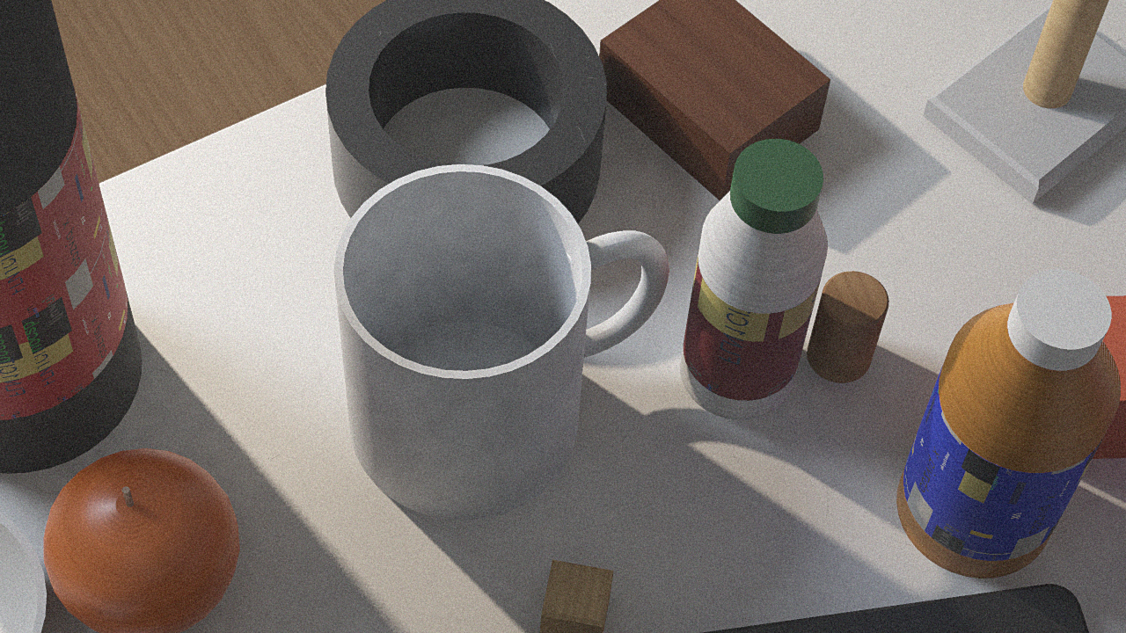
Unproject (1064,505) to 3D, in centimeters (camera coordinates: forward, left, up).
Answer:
(72.9, -17.6, -6.6)

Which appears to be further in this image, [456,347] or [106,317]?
[456,347]

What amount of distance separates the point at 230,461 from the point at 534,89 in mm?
201

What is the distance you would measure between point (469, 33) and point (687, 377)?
17.0 cm

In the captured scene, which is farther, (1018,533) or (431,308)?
(431,308)

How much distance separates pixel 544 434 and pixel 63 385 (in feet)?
0.557

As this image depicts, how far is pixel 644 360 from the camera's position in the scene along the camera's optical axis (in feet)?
2.633

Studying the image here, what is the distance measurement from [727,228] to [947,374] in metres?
0.089

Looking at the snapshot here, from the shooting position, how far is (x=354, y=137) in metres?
0.794

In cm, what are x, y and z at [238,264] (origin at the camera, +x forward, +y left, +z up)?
(81.9, 12.8, 2.1)

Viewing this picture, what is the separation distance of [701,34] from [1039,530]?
0.815 feet

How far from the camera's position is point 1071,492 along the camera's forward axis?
72.1cm

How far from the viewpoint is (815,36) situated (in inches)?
35.12

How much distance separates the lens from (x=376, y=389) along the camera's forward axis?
70.4 cm

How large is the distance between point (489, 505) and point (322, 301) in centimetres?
11.5

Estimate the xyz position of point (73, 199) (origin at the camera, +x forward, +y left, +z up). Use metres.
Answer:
(0.669, 0.158, 0.038)

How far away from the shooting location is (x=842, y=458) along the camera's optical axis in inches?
30.81

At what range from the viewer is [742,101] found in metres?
0.830

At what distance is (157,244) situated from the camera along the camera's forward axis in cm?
82.2

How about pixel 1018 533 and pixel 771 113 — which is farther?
pixel 771 113

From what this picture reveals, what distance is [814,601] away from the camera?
75.1 cm
